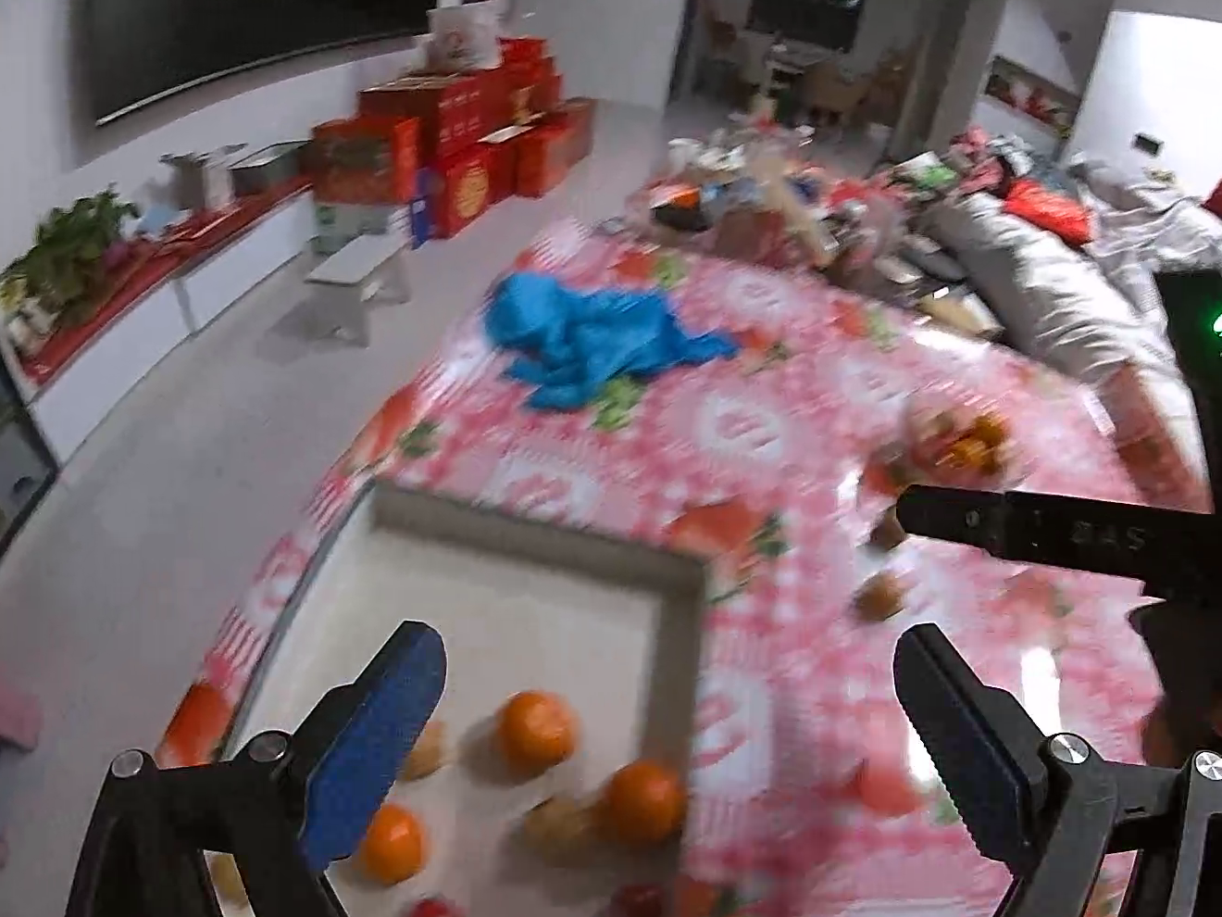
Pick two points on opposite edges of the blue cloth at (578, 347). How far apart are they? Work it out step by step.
Real size ≈ 19.6 cm
Endpoints: (484, 334), (702, 364)
Apparent size = √((702 - 484)² + (364 - 334)²) = 220 px
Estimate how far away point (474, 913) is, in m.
0.186
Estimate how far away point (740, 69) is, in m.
4.335
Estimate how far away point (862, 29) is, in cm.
375.2
